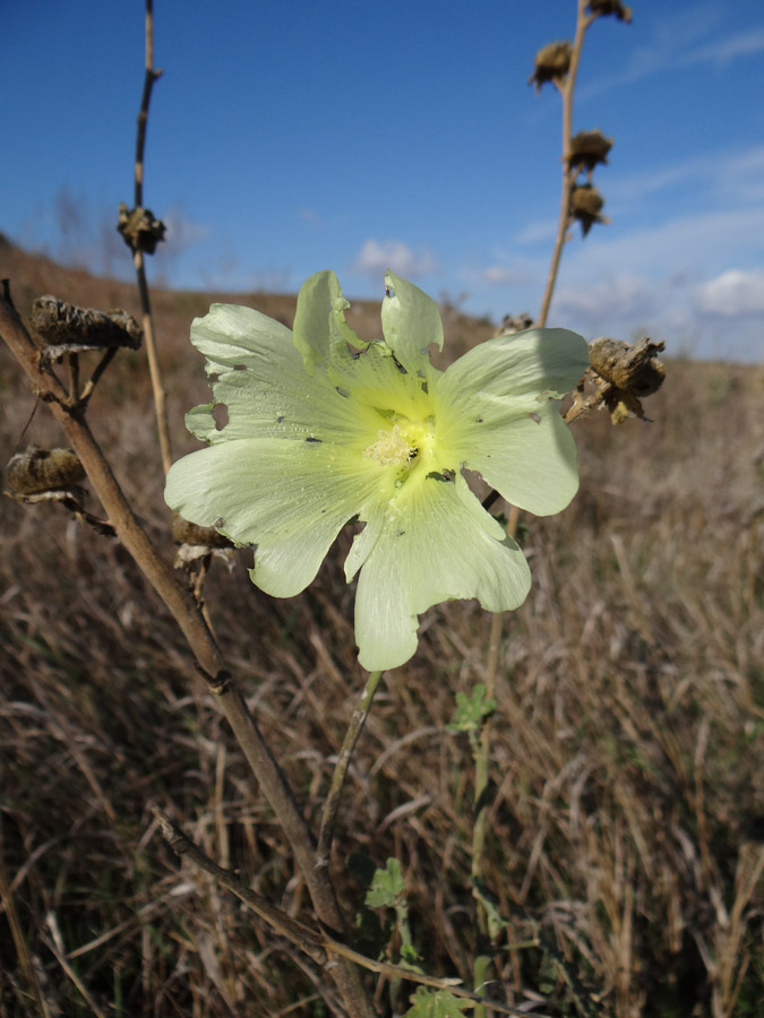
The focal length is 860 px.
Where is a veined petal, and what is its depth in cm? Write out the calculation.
Location: (272, 503)
Endpoints: (168, 476), (346, 522)
Apparent span = √((346 - 168)² + (522 - 476)²) = 184 px
Actual span ≈ 3.7 cm
Depth = focal length × actual span / apparent span = 860 × 3.7 / 184 = 17.3 cm
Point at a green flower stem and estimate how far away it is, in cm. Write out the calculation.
Location: (481, 782)
Endpoints: (477, 1017), (513, 506)
Apparent span = √((513 - 477)² + (1017 - 506)²) = 512 px
Actual span ≈ 13.7 cm
Depth = focal length × actual span / apparent span = 860 × 13.7 / 512 = 23.0 cm
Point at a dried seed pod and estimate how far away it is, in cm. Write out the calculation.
Location: (80, 327)
Endpoints: (29, 321), (143, 335)
Apparent span = √((143 - 29)² + (335 - 321)²) = 115 px
Actual span ≈ 2.2 cm
Depth = focal length × actual span / apparent span = 860 × 2.2 / 115 = 16.5 cm
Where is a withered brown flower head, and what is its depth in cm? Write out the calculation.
Location: (43, 471)
Endpoints: (6, 473), (82, 467)
Apparent span = √((82 - 6)² + (473 - 467)²) = 76 px
Actual span ≈ 1.5 cm
Depth = focal length × actual span / apparent span = 860 × 1.5 / 76 = 17.0 cm
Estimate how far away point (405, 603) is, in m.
0.164
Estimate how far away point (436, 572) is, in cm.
16.5
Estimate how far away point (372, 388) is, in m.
0.186
